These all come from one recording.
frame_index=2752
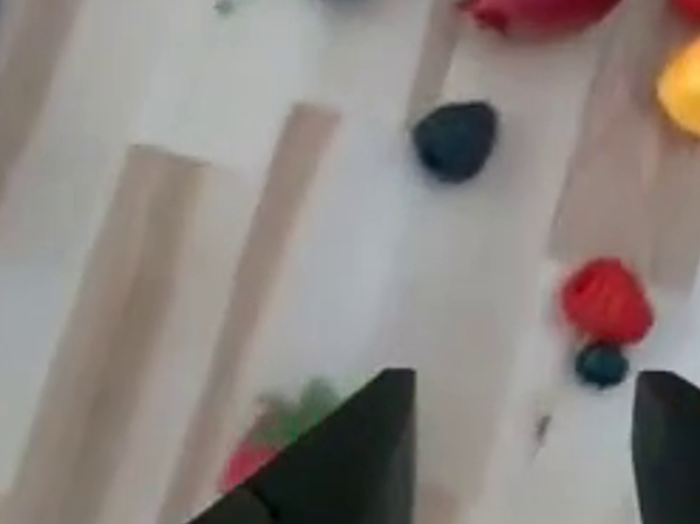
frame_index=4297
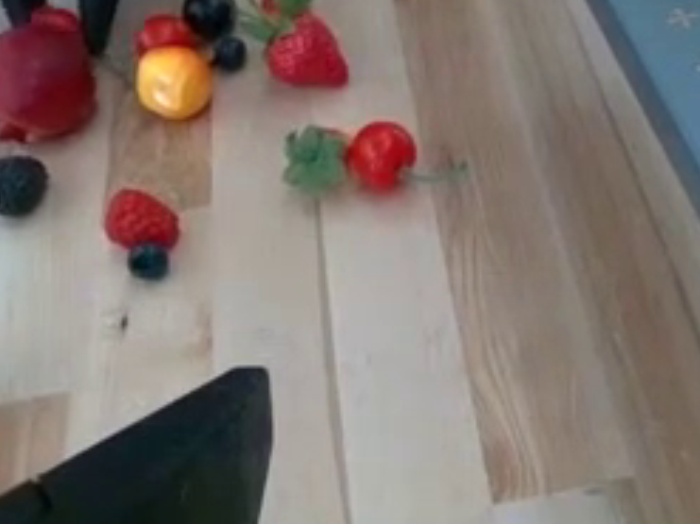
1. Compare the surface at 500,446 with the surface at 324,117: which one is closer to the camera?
surface at 500,446
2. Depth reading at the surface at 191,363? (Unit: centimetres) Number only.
33.1
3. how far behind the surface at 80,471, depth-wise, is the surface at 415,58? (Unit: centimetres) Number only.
32.2
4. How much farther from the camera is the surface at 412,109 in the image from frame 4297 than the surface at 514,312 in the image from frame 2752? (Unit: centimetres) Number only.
11.3
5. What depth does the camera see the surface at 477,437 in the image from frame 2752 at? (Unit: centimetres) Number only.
26.6
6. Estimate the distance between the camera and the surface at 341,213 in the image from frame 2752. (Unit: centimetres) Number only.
27.8
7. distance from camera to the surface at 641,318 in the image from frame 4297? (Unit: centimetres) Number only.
30.3
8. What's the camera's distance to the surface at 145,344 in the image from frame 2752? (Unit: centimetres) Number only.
27.6
